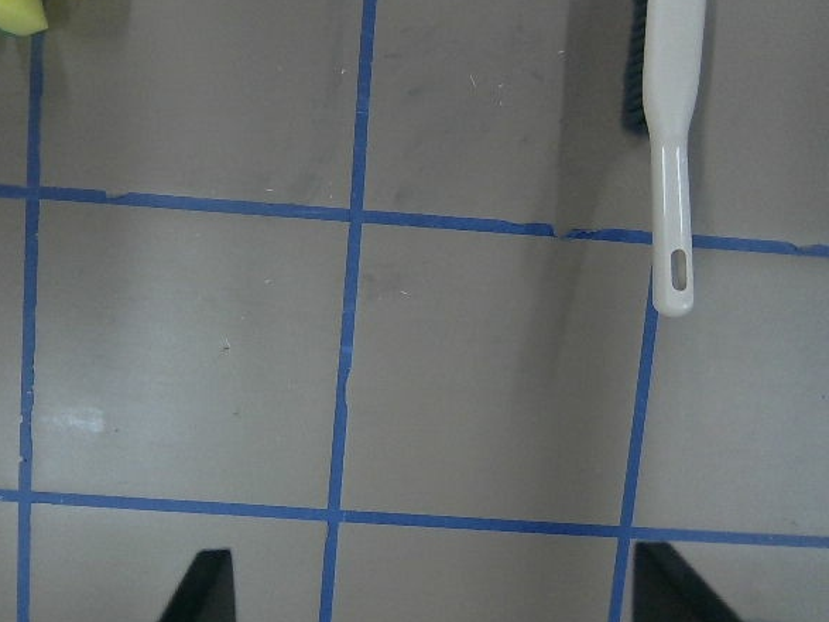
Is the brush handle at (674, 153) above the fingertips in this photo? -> Yes.
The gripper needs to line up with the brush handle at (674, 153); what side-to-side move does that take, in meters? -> Probably 0.186 meters to the right.
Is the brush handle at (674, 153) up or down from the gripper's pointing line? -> The gripper should go up.
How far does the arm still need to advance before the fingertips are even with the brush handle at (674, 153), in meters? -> About 0.305 meters along the axis.
